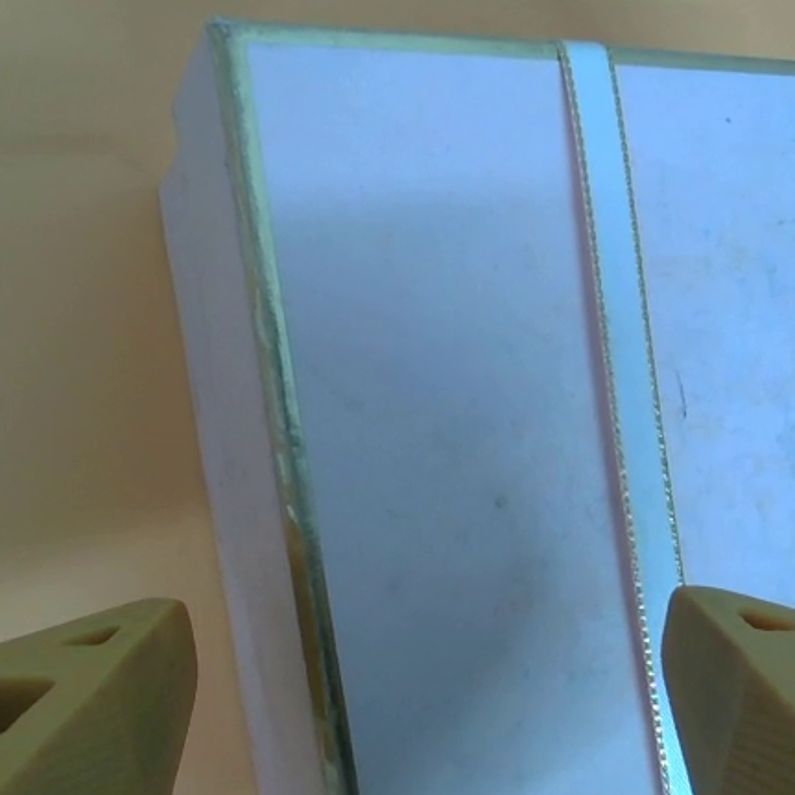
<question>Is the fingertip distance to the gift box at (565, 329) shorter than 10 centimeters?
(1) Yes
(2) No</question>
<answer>1</answer>
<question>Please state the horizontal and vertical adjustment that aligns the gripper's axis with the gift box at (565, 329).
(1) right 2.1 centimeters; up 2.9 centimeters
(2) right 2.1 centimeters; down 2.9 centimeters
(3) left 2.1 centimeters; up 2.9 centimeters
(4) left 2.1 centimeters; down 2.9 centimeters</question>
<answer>1</answer>
